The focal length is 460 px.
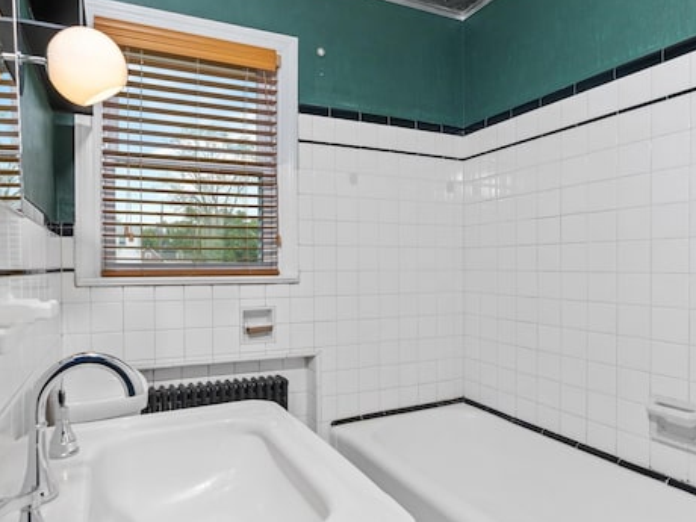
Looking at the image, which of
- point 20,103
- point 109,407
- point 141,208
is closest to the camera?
point 109,407

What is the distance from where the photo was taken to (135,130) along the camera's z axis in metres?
1.81

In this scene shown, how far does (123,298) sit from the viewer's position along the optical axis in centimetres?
177

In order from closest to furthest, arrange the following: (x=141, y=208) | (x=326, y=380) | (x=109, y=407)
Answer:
(x=109, y=407), (x=141, y=208), (x=326, y=380)

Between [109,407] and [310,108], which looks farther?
[310,108]

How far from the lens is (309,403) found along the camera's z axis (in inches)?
85.6

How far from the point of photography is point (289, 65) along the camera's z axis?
210cm

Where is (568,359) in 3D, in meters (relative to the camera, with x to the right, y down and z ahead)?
(0.93, 0.42, 2.06)

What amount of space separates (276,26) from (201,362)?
5.02 ft

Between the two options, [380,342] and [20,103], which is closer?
[20,103]

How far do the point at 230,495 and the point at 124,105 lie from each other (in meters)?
1.51

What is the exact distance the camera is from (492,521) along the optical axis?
140 centimetres

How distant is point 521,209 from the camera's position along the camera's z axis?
7.42 ft

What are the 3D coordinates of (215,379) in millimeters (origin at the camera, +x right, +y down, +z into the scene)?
(-576, 509, 1971)

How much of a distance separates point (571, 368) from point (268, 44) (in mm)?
1925

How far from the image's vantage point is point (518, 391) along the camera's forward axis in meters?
2.29

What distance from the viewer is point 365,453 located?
1907 mm

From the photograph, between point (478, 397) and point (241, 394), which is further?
point (478, 397)

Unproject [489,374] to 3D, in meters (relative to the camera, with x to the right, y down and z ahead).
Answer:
(0.71, 0.58, 2.43)

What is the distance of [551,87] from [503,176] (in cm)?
44

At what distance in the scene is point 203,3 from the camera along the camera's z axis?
1939 millimetres

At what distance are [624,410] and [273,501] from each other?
1.47 metres

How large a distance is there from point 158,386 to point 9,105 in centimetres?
130
